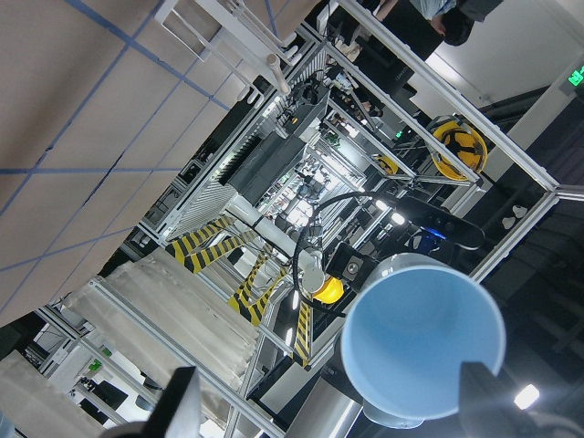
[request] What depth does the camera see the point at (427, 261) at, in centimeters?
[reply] 32.8 cm
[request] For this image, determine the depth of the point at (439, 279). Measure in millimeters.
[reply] 327 mm
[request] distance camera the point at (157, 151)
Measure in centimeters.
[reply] 101.6 cm
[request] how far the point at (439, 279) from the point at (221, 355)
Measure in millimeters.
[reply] 2675 mm
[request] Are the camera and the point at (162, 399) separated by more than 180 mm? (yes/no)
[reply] No
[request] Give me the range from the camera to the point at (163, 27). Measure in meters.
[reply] 0.640 m
